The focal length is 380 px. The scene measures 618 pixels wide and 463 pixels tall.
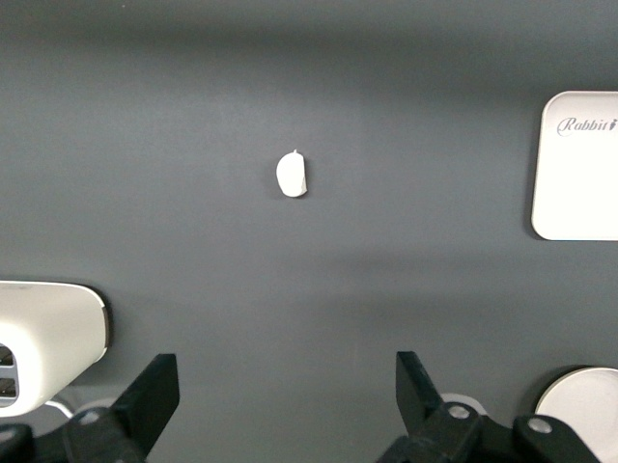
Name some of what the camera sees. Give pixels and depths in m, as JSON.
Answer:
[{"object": "bun", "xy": [292, 174], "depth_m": 0.546}]

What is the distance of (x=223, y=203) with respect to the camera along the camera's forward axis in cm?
57.8

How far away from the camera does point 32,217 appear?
0.581m

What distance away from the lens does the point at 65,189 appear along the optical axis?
1.884 feet

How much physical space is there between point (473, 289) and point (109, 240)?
586mm

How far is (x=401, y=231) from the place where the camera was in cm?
58.6

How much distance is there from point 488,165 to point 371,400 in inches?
16.85

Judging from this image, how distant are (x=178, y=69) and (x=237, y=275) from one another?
321 millimetres

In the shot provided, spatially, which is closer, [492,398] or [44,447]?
[44,447]

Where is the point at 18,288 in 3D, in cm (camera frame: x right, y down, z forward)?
(-44.2, 8.0, 55.9)

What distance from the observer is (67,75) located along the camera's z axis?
54.7cm

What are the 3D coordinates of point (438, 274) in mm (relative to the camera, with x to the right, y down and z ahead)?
(203, 62, 597)

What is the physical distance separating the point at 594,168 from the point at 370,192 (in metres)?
0.344

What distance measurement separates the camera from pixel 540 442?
90mm

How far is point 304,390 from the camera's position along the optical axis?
631 millimetres

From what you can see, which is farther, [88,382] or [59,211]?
[88,382]

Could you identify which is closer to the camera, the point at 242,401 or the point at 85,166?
the point at 85,166

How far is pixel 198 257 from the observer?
593 mm
